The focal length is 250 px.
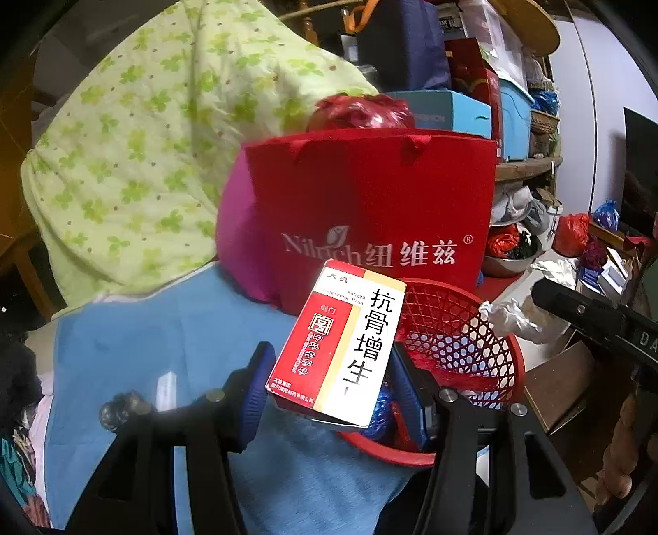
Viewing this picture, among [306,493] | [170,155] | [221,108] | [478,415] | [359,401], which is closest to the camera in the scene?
[478,415]

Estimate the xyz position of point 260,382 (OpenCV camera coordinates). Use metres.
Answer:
(-0.028, 0.043, 0.097)

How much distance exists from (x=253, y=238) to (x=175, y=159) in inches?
28.12

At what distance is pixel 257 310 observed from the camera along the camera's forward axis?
1.814ft

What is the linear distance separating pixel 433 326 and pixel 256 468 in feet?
1.059

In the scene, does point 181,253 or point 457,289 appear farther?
point 181,253

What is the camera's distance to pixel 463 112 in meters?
0.419

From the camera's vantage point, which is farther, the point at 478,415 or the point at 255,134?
the point at 255,134

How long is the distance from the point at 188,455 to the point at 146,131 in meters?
1.161

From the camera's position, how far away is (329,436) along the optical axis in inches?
11.79

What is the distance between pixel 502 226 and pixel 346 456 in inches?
49.09

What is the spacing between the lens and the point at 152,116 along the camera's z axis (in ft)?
2.205

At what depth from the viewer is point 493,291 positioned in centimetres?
107.1

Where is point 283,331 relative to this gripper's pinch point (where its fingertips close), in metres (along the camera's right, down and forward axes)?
(-0.085, 0.067, 0.356)

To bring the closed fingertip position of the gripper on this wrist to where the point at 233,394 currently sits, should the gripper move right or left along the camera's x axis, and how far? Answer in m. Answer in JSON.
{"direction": "left", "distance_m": 0.035}

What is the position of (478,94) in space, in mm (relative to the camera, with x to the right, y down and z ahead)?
(446, -547, 478)

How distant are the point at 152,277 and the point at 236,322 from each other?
512 mm

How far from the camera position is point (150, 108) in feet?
2.132

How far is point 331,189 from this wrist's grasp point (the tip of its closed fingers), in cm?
20.2

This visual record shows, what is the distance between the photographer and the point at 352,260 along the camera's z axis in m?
0.334

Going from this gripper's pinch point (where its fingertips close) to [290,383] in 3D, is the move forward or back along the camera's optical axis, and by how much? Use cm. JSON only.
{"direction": "back", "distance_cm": 3.1}

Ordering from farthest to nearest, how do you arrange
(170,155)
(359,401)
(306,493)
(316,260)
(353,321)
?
(170,155)
(316,260)
(306,493)
(353,321)
(359,401)

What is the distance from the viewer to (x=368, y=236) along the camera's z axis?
30.1 centimetres

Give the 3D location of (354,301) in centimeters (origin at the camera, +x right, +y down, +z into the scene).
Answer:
(1.4, 1.0, 12.4)

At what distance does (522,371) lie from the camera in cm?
18.5

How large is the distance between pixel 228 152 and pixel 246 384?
84.3 cm

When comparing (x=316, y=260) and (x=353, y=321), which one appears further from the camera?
(x=316, y=260)
